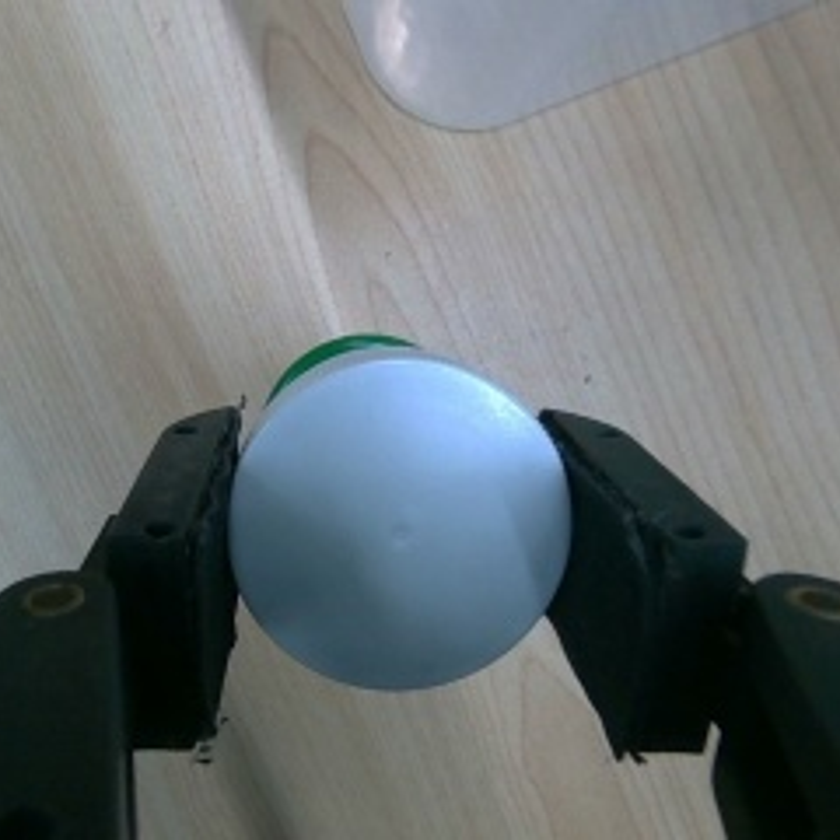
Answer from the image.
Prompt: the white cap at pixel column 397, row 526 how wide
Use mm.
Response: Around 38 mm.

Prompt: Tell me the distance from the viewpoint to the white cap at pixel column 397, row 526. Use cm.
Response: Around 8.1 cm.

